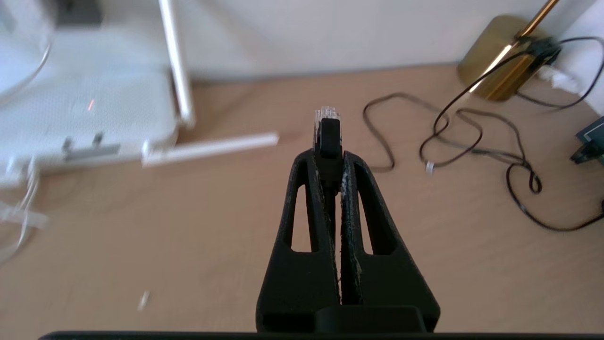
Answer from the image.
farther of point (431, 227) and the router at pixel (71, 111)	point (431, 227)
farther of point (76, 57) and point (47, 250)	point (76, 57)
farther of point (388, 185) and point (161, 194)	point (388, 185)
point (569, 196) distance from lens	50.4cm
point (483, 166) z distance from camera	50.2cm
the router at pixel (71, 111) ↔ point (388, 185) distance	41.9cm
